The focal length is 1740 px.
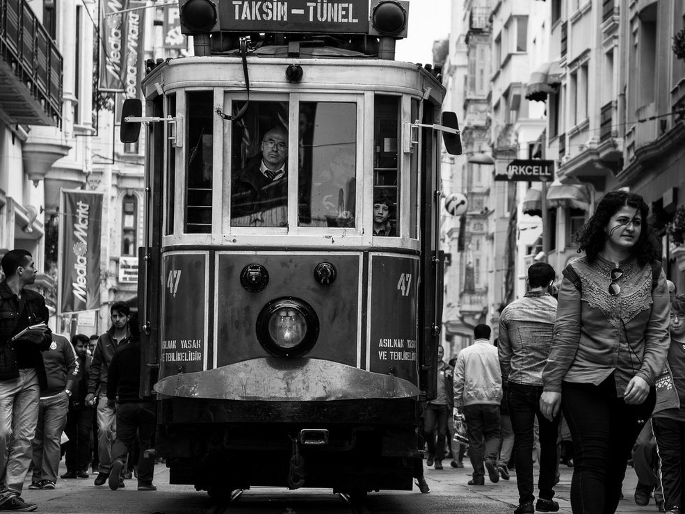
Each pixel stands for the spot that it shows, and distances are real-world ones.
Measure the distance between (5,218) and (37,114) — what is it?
92.0 inches

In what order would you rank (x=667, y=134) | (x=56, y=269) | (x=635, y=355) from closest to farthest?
(x=635, y=355) < (x=667, y=134) < (x=56, y=269)

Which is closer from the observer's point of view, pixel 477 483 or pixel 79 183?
pixel 477 483

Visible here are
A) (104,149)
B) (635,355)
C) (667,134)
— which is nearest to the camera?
(635,355)

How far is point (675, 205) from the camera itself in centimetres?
3396

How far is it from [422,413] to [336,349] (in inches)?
29.8

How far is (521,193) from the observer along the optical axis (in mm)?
62219

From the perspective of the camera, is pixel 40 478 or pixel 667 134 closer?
pixel 40 478

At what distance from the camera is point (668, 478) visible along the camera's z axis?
39.2 ft

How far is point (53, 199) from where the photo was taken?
4054 cm

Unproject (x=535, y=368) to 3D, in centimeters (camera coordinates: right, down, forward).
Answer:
(145, 83, 1302)

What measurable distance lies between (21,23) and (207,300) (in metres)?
15.4

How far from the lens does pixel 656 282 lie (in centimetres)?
842

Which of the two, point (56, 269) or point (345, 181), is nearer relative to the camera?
point (345, 181)

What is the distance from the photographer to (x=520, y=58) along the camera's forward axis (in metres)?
62.7

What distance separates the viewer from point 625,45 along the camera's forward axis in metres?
38.7

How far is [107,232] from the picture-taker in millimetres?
77249

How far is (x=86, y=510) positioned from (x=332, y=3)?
13.2 feet

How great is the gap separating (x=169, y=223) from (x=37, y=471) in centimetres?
513

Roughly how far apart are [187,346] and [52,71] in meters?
19.1

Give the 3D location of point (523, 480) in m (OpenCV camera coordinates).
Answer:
(1.31, 1.62, 12.62)

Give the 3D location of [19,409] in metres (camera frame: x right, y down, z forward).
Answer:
(-2.30, 1.08, 12.50)

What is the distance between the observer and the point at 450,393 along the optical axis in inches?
968
